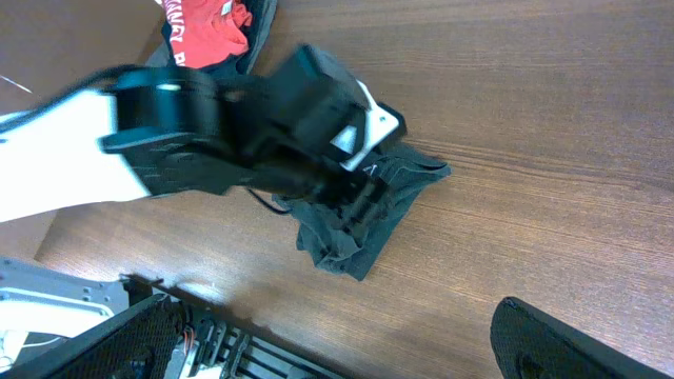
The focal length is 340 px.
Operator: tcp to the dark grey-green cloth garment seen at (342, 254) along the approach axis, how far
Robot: 32.6 centimeters.
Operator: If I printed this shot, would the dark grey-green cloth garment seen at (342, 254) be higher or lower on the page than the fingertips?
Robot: Higher.
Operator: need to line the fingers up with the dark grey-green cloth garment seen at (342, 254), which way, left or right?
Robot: Right.
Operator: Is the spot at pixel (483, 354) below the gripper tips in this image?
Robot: Yes.
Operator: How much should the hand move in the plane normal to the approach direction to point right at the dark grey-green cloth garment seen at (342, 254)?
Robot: Right: 1.0 centimeters / down: 21.2 centimeters.
